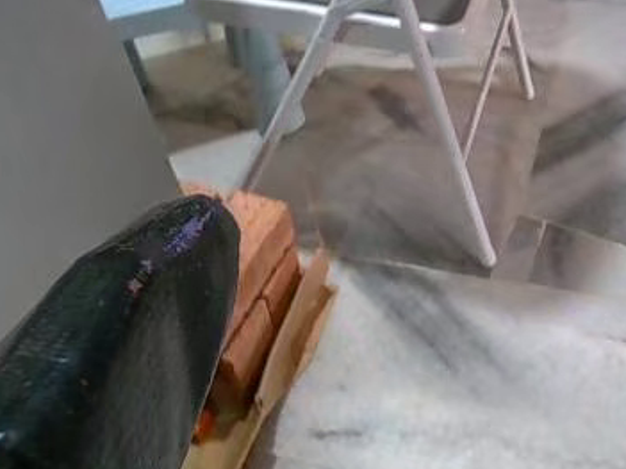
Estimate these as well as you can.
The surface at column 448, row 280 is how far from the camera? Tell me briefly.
Roughly 103.3cm from the viewpoint.
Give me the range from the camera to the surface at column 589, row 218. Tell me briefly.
Approximately 106.4cm.
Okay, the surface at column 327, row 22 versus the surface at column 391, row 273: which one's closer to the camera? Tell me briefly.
The surface at column 327, row 22 is in front.
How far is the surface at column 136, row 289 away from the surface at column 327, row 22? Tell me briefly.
Approximately 78.1cm.
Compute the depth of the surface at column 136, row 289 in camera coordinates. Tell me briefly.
7.4cm.
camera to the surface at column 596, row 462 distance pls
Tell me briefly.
The camera is 83.5cm from the surface at column 596, row 462.
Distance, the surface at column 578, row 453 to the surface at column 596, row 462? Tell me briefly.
About 2.2cm apart.
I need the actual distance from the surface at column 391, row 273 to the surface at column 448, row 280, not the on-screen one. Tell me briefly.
They're about 8.5cm apart.
